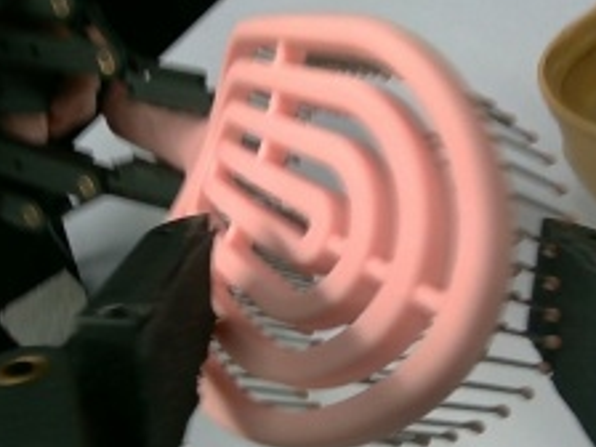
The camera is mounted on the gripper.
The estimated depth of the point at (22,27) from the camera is 7 inches.
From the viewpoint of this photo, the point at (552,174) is 11 inches away.
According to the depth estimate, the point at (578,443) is 8 inches from the camera.
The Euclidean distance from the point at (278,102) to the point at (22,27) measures 4 inches.
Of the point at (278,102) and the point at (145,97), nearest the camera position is the point at (278,102).
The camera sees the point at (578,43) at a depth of 8 inches.
